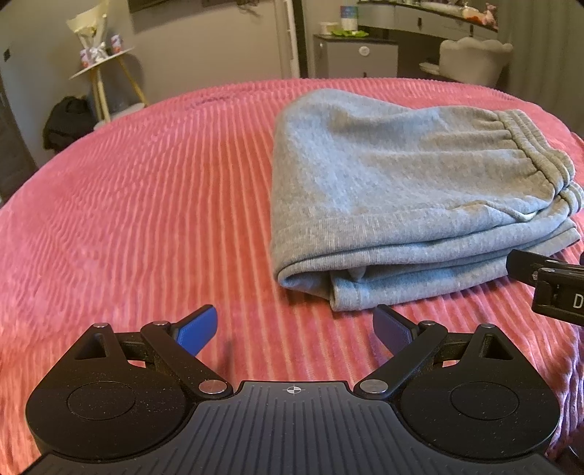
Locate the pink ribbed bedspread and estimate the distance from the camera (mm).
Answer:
(146, 205), 320 mm

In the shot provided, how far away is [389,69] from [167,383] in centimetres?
165.9

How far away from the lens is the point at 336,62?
1230 mm

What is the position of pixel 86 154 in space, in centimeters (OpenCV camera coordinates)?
(-45.1, -18.9, 45.4)

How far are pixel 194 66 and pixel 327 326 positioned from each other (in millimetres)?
1917

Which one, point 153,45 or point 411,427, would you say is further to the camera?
point 153,45

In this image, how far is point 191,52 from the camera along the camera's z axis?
142.3 cm

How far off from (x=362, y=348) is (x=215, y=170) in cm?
28.3

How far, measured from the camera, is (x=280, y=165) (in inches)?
9.92

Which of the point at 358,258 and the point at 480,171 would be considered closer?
the point at 358,258

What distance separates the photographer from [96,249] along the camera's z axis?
0.903ft

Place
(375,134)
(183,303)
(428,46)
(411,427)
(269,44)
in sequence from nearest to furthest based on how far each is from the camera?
1. (411,427)
2. (183,303)
3. (375,134)
4. (428,46)
5. (269,44)

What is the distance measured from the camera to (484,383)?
54mm

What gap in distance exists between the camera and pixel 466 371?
0.060 metres

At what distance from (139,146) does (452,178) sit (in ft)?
1.623

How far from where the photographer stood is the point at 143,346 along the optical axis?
8.2cm

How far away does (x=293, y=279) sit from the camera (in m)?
0.191

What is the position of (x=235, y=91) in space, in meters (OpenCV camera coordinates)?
(-0.123, -0.316, 0.514)
